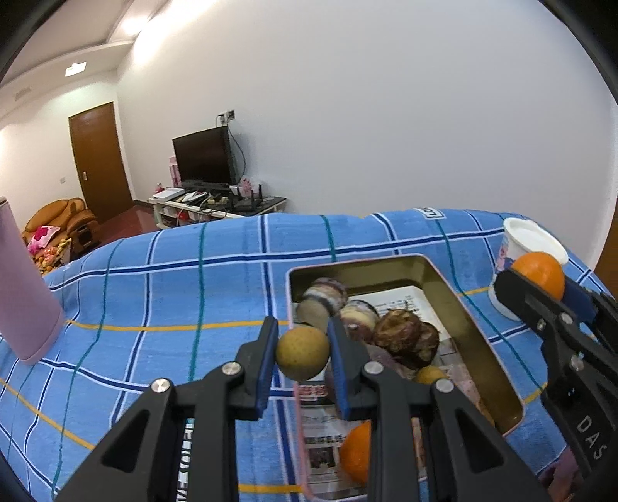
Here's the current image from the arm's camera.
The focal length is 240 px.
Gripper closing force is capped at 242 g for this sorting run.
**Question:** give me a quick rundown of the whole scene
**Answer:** A black gripper is holding a small round yellowish-brown item over a table covered with a blue patterned cloth. On the table there's a newspaper-lined tray of assorted round items, a pale purple cylinder and a white tub, with a second black arm at the right edge. Behind it is a room with pale walls, a screen on a low stand, an armchair and a door.

**Question:** Distance from camera to the blue checked cloth located at (174, 278): does it exceed 10cm? Answer in JSON.
**Answer:** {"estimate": true}

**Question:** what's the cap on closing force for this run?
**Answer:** The closing force is capped at 242 g.

**Question:** The tin located at (479, 340) closer than 30cm to the lens? Answer in JSON.
**Answer:** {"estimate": true}

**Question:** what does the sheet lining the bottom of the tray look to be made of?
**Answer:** printed newspaper

**Question:** Which of these is closer to the viewer: the spot at (432, 101) or the small yellow-green fruit located at (302, 353)? Answer in JSON.
**Answer:** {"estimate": "small yellow-green fruit located at (302, 353)"}

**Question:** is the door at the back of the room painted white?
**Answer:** No, the door at the back is brown.

